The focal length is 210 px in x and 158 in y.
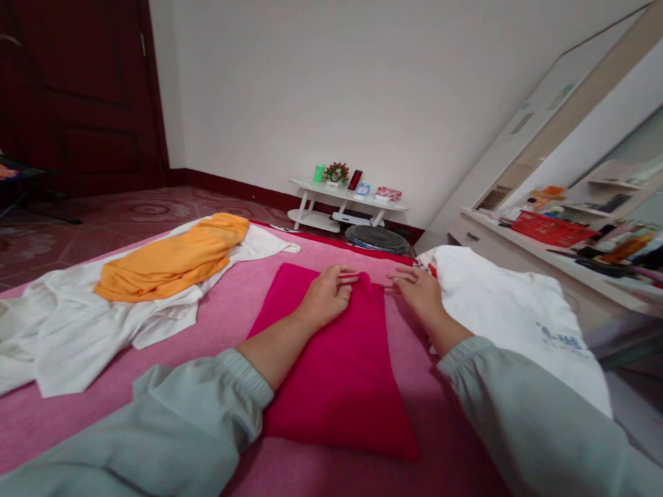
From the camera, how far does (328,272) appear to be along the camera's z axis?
12.96 inches

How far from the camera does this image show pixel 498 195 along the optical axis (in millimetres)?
1230

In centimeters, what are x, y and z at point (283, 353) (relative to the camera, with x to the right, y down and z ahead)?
(-5.1, 14.8, 22.5)

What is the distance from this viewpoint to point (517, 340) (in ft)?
1.091

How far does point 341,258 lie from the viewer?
0.537 meters

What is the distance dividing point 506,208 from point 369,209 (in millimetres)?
1139

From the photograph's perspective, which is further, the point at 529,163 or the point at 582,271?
the point at 529,163

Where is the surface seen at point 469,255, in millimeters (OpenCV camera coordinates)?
(311, 22, 485)

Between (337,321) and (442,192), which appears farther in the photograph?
(442,192)

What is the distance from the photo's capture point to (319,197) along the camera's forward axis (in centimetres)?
203.6

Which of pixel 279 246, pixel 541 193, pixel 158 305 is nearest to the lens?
pixel 158 305

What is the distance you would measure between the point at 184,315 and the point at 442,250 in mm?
525

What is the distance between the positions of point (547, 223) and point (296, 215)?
1.576 metres

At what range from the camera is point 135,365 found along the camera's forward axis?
22.3 cm

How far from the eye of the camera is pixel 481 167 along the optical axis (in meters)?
1.528

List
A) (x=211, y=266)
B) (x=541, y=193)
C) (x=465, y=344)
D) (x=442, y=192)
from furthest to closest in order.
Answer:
1. (x=442, y=192)
2. (x=541, y=193)
3. (x=211, y=266)
4. (x=465, y=344)

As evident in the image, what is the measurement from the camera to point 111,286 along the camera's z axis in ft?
0.922

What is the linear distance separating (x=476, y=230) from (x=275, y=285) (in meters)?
1.041

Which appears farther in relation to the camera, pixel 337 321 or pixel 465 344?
pixel 337 321

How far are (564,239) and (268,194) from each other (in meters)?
2.342

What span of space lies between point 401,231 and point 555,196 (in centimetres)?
113.9

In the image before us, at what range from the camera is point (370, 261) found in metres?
0.553

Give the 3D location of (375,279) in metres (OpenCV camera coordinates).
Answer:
(0.090, 0.085, 0.442)
